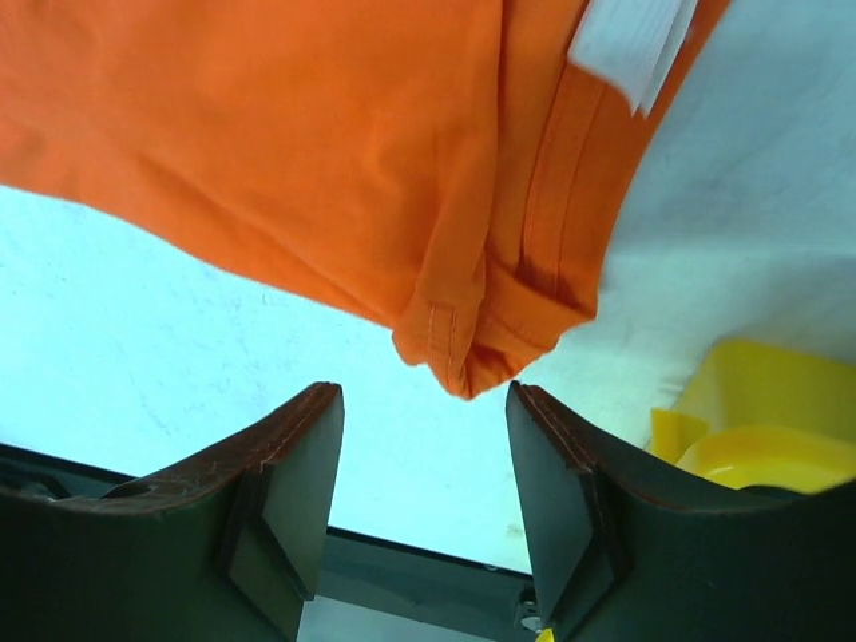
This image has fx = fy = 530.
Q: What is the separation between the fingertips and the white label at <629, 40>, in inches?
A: 4.1 inches
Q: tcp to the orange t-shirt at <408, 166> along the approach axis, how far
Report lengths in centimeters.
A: 5.3 centimeters
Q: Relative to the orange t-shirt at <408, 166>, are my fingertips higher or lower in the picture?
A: lower
